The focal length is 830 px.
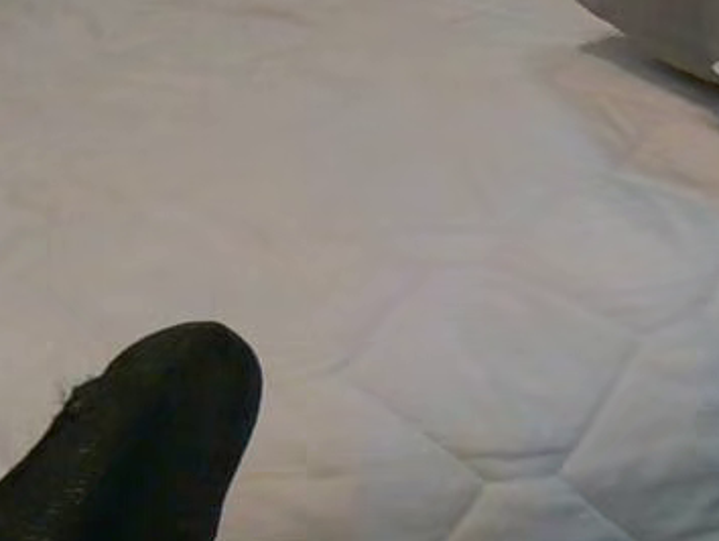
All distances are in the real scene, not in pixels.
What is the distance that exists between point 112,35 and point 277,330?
0.538m

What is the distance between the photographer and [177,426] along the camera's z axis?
7.9 centimetres

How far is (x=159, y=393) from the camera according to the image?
0.264 feet

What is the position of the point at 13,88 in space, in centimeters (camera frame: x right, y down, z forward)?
(-30.2, -15.8, 77.3)

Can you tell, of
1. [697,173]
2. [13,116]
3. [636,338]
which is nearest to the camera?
[636,338]

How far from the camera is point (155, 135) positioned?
643 mm

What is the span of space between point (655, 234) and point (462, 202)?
116mm

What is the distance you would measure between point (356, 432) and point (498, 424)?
61 millimetres

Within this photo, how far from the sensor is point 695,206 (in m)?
0.451

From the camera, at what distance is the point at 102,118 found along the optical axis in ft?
2.245

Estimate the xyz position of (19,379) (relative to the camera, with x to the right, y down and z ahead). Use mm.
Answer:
(-162, 53, 416)

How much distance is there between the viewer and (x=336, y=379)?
1.217 ft

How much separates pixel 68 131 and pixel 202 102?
104mm

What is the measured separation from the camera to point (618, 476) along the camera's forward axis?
0.341m

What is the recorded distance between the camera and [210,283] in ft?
1.539

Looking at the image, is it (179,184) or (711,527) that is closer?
(711,527)

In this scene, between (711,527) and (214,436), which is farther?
(711,527)

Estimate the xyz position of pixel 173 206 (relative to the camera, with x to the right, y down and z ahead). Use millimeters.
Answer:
(-118, -40, 551)

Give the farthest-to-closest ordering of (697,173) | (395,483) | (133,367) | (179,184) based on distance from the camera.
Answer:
(179,184) > (697,173) > (395,483) > (133,367)

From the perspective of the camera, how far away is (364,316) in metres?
0.421

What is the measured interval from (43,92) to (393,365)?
20.10 inches

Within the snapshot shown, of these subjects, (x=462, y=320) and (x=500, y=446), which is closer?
(x=500, y=446)

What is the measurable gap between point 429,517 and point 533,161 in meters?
0.270
